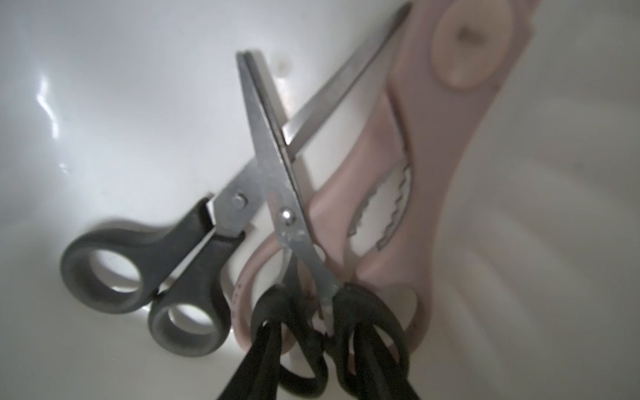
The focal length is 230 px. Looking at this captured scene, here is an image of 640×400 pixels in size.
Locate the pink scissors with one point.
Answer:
(419, 152)

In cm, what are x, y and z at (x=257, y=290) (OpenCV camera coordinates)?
(-2.7, 3.6, 9.9)

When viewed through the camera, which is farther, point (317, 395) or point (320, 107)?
point (317, 395)

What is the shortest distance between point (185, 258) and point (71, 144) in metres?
0.051

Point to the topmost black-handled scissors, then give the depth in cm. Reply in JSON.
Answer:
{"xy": [288, 221], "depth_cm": 8.0}

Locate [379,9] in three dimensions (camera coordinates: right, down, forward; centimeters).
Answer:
(1.7, -5.0, 6.5)

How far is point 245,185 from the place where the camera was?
0.080 meters

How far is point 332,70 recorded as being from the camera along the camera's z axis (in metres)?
0.072

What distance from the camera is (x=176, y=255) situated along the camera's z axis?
0.286 feet

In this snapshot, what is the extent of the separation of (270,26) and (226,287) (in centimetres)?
9.2

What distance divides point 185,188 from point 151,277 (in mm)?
36

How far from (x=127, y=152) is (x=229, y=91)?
41 mm

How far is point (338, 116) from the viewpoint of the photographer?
0.257ft

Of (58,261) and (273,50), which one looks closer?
(273,50)

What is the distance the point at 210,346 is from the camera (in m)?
0.102

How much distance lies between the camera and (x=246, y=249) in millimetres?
94

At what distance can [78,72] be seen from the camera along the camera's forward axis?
0.068 m

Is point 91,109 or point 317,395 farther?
point 317,395

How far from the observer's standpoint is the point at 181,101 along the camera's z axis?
73 mm

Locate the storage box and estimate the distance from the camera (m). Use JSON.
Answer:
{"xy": [94, 80], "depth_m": 0.069}
